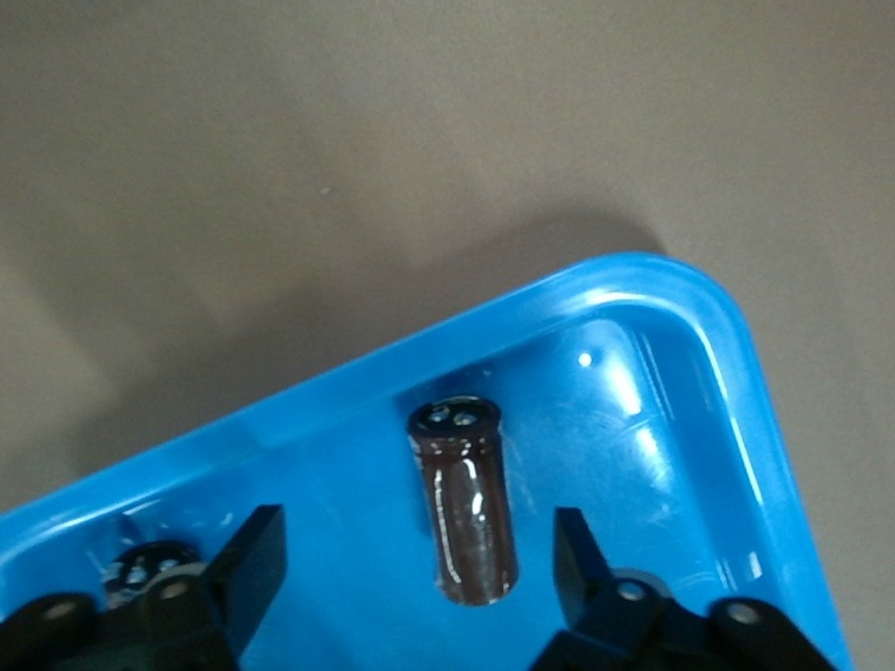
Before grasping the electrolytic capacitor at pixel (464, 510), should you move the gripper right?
yes
